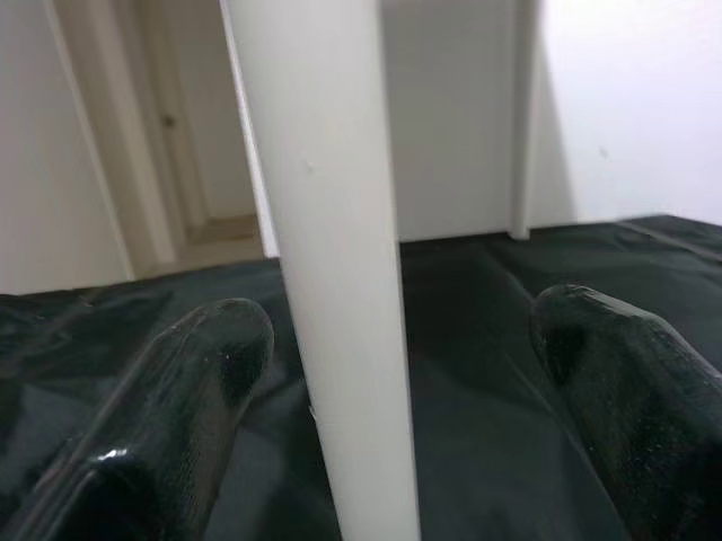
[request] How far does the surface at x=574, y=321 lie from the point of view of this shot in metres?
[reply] ~0.086m
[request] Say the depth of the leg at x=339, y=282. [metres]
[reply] ~0.117m
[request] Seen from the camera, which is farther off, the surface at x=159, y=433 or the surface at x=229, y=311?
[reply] the surface at x=229, y=311
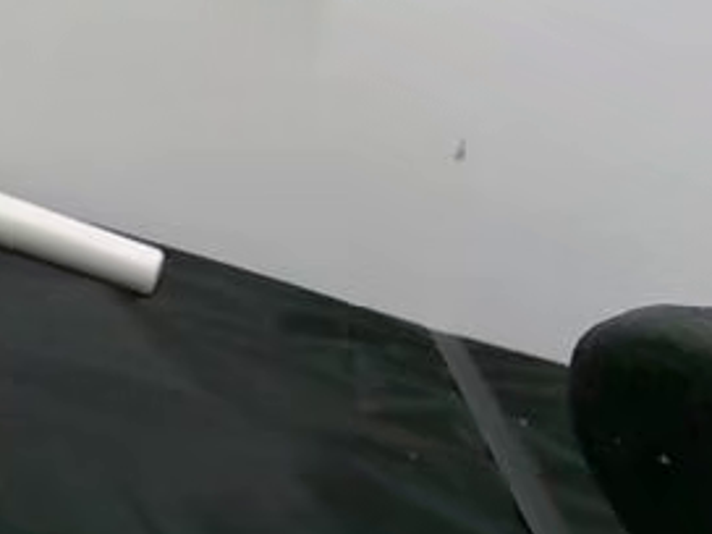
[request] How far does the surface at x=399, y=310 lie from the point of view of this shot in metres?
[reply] ~0.664m
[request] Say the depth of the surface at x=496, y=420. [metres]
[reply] ~0.554m
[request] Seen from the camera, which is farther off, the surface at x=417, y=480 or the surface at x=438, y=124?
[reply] the surface at x=438, y=124
